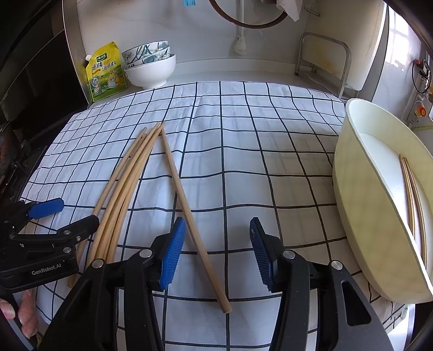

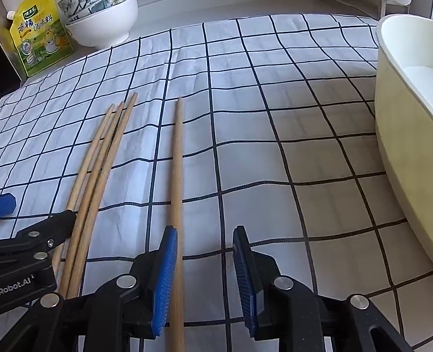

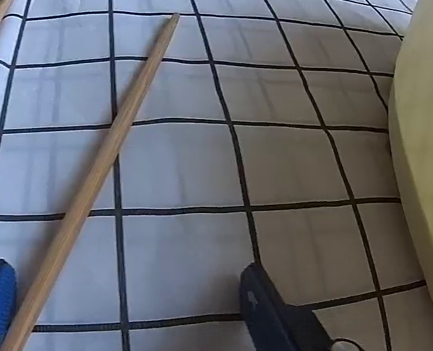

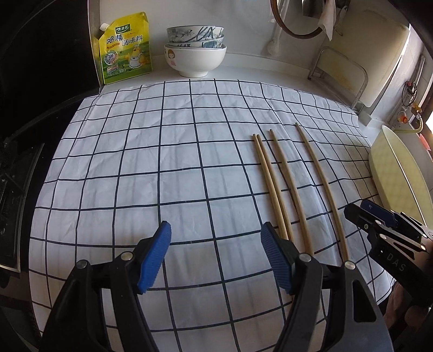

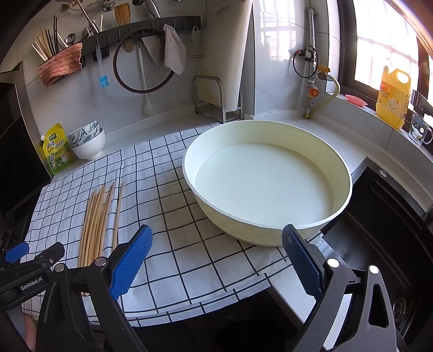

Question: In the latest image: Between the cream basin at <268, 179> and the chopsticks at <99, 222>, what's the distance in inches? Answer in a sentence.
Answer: The actual distance between the cream basin at <268, 179> and the chopsticks at <99, 222> is close to 13.3 inches.

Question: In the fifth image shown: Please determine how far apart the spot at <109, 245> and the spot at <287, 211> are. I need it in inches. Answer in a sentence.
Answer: The distance from the spot at <109, 245> to the spot at <287, 211> is 11.7 inches.

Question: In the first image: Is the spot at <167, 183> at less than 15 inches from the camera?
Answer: Yes

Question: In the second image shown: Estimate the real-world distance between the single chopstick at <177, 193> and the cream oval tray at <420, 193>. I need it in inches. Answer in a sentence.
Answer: The cream oval tray at <420, 193> lies at a distance from the single chopstick at <177, 193> of about 5.7 inches.

